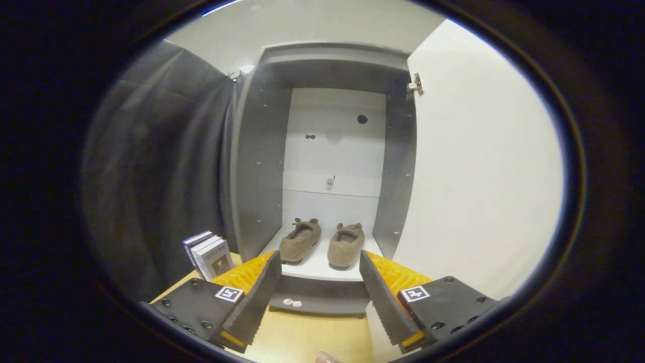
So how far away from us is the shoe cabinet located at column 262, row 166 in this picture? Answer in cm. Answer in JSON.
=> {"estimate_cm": 38.7}
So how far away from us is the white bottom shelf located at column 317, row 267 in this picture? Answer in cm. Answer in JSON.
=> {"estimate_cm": 36.2}
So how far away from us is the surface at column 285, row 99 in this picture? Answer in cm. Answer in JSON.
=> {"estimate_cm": 47.2}
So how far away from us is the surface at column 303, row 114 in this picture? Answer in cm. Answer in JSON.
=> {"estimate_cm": 54.8}
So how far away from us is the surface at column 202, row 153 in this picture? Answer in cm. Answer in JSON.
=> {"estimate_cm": 68.3}
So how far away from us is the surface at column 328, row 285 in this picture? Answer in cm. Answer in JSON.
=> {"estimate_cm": 48.6}
